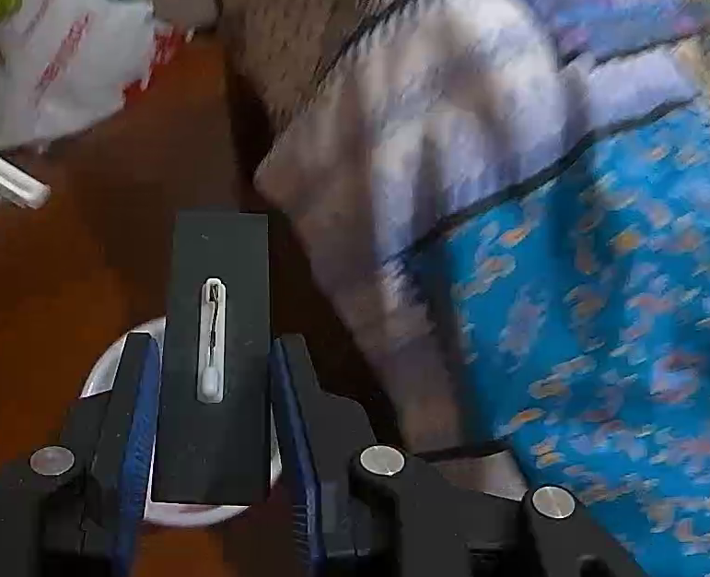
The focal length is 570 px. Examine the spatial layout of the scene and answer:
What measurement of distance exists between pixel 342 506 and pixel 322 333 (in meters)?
0.630

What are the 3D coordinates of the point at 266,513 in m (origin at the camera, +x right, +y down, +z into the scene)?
(-0.086, 0.253, 0.598)

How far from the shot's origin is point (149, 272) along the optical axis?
2.328 ft

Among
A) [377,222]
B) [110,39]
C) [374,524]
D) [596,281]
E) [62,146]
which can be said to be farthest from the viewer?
[62,146]

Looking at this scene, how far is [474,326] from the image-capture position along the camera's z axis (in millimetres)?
283

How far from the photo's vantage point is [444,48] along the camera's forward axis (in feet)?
0.877

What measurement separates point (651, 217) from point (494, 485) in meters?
0.153

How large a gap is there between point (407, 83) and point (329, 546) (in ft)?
0.824

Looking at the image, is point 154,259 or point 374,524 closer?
point 374,524

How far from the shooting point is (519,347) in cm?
27.4

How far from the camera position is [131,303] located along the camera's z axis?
68.8cm

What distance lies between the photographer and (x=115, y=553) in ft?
0.210

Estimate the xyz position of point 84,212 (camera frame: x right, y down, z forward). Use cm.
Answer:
(-38.1, -10.4, 73.4)

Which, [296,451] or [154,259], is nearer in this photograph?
[296,451]

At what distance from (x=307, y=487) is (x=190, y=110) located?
2.792 ft

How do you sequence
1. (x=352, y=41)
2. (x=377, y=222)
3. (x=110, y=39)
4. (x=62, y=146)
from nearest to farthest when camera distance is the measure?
1. (x=352, y=41)
2. (x=377, y=222)
3. (x=110, y=39)
4. (x=62, y=146)

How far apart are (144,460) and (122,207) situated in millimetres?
737

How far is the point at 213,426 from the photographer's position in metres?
0.117

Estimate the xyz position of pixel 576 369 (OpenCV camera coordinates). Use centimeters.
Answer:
(10.9, 4.1, 26.1)

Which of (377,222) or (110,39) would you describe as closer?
(377,222)

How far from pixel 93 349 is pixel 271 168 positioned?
434 mm

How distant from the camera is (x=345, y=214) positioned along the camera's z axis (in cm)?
32.7

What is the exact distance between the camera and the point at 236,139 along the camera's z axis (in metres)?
0.684
